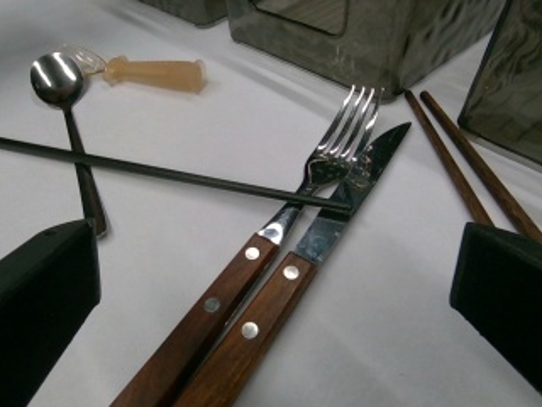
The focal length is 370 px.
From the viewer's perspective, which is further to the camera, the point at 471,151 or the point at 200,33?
the point at 200,33

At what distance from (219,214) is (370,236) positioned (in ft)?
0.227

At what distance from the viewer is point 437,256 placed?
155mm

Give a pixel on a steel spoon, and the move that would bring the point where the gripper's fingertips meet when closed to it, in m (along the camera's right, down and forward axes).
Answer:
[51,80], offset (-0.153, -0.093, 0.132)

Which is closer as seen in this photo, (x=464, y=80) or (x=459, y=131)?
(x=459, y=131)

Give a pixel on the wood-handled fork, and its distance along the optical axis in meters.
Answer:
[336,161], 0.188 meters

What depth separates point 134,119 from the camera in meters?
0.234

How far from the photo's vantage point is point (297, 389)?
0.410 ft

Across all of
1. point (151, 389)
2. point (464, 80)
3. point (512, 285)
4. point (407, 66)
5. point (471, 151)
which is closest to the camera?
point (512, 285)

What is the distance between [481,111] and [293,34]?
12.1 centimetres

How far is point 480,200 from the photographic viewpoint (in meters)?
0.173

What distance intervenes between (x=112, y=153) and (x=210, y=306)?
12.5 centimetres

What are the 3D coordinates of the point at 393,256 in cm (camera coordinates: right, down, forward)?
(5.0, 2.2, 15.6)

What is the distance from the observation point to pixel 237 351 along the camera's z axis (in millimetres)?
124

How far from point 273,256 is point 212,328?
0.126 feet

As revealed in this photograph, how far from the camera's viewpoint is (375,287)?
0.147 metres

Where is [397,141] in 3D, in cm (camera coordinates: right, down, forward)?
(6.5, -3.2, 19.7)

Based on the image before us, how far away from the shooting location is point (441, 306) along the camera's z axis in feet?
0.463

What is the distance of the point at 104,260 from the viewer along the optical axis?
162 mm
